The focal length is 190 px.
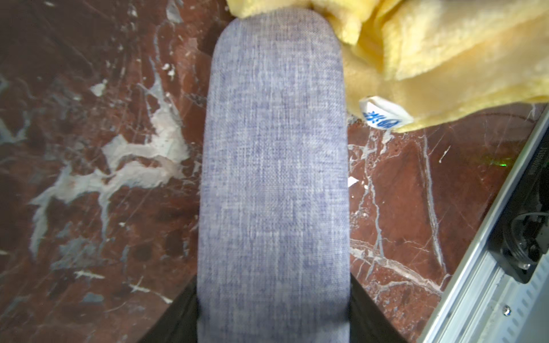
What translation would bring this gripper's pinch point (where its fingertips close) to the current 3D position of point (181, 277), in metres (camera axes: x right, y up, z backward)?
(-0.053, -0.007, -0.015)

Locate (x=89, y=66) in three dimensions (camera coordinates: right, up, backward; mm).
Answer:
(-88, 47, -91)

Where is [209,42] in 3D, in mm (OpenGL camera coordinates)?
(-35, 66, -106)

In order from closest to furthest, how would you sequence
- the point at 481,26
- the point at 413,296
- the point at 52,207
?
1. the point at 481,26
2. the point at 52,207
3. the point at 413,296

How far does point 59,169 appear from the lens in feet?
0.297

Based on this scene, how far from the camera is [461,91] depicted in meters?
0.082

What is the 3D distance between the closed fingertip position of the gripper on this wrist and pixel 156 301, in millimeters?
69

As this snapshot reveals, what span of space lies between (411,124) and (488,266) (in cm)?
20.3

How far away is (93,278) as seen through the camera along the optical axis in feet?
0.321

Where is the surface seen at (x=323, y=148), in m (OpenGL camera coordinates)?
(0.021, 0.009, -0.081)

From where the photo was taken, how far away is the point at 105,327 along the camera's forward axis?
101 millimetres

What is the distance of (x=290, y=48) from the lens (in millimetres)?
84

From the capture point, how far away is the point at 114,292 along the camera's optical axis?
10.1cm

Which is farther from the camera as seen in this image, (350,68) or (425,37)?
(350,68)

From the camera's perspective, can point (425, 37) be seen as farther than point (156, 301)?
No

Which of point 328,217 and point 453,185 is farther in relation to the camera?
point 453,185

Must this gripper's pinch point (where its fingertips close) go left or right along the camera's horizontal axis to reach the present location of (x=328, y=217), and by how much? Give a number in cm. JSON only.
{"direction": "right", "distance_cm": 2.2}

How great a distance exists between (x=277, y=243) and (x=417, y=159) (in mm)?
145

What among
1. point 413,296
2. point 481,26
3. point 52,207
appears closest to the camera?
point 481,26

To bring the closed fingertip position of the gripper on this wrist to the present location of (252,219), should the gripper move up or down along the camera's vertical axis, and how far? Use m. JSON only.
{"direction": "up", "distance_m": 0.032}

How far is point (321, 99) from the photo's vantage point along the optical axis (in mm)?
83

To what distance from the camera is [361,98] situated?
0.108 metres

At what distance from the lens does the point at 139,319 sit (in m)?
0.105

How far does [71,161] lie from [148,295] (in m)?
0.075

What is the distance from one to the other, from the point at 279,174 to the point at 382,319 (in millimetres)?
62

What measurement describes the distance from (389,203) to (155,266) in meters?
0.164

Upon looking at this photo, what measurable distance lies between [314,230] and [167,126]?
0.089 m
